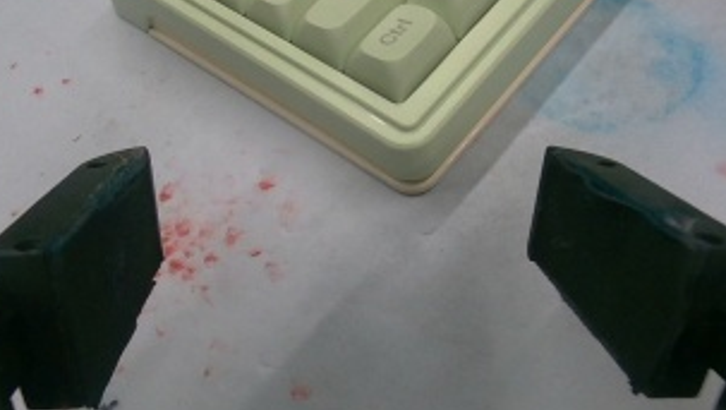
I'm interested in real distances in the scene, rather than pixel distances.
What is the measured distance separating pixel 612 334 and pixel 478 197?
53 millimetres

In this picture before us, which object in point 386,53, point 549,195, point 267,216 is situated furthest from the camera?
point 267,216

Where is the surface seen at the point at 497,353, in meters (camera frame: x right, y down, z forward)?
(0.029, 0.032, 0.115)

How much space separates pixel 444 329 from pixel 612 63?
8.5cm

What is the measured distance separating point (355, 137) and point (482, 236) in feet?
0.129

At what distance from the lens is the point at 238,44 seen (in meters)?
0.142

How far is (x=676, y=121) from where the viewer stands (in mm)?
133

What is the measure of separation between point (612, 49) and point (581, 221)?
77 millimetres

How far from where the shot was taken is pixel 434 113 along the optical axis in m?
0.124

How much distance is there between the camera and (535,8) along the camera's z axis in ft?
0.433

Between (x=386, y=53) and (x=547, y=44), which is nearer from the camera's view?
(x=386, y=53)

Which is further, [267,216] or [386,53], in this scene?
[267,216]

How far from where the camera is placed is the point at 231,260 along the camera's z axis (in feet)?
0.453

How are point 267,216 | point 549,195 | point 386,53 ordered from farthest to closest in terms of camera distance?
point 267,216, point 386,53, point 549,195

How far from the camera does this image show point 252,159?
15.3 centimetres

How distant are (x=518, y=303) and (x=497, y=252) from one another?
1.3 cm

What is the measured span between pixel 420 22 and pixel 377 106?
2.2 centimetres

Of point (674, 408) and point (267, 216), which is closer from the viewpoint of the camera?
point (674, 408)

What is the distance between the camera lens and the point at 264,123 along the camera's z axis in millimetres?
158

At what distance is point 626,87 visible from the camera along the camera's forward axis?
140mm

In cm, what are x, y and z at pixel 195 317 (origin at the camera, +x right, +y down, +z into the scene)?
(-4.4, 2.9, 13.2)

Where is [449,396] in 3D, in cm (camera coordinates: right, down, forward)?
(1.8, 4.1, 11.3)

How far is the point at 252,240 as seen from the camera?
0.140 metres
